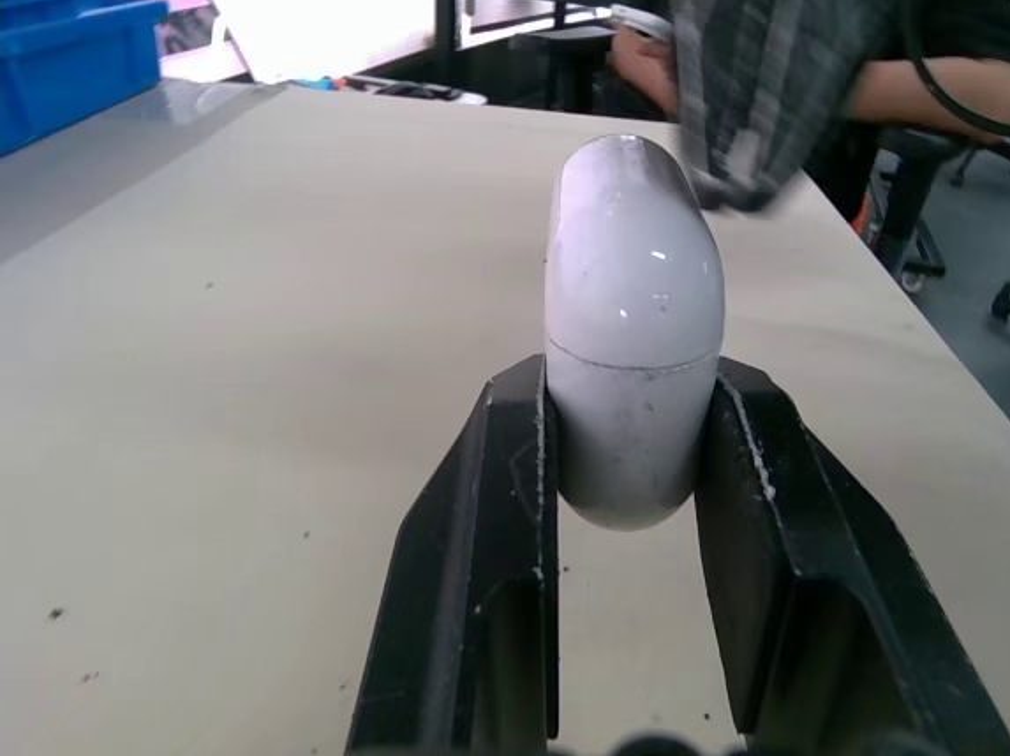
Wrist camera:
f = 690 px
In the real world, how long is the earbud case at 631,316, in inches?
~2.0 inches

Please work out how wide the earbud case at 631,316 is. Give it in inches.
~0.8 inches

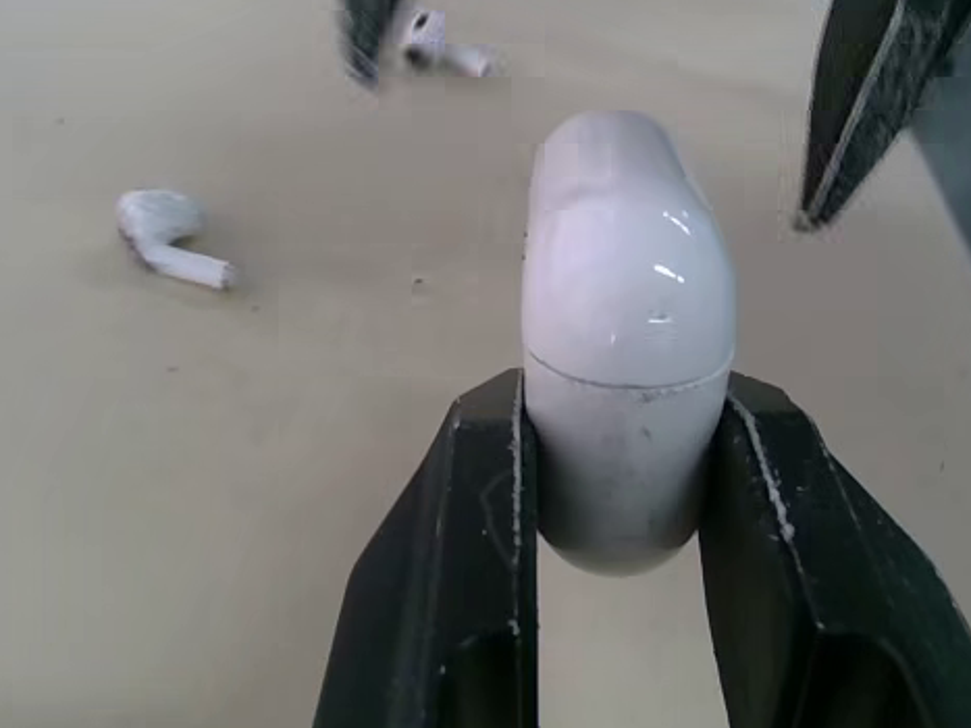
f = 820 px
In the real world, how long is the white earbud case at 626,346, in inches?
~1.9 inches

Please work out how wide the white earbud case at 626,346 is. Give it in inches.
~0.8 inches

